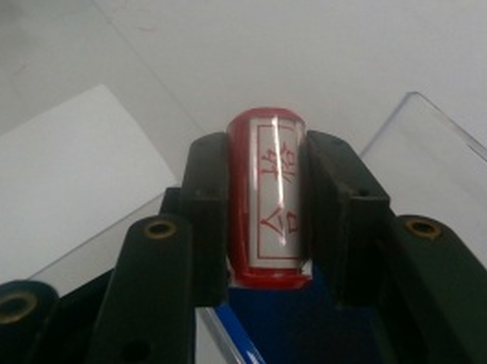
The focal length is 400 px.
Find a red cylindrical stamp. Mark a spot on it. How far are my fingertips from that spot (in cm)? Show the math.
Where the fingertips would meet: pixel (262, 166), depth ≈ 11.2 cm
Red cylindrical stamp: pixel (267, 247), depth ≈ 8.5 cm
Ahead = object depth - fingertip depth = 8.5 - 11.2 = -2.7 cm
Right of the fingertips ≈ -0.1 cm
Down from the fingertips ≈ 1.6 cm
Distance = sqrt(ahead^2 + right^2 + down^2) = sqrt((-2.7)^2 + (-0.1)^2 + 1.6^2) = 3.1 cm
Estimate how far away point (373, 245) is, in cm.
7.4
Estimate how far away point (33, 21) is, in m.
0.339
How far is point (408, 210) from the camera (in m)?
0.243
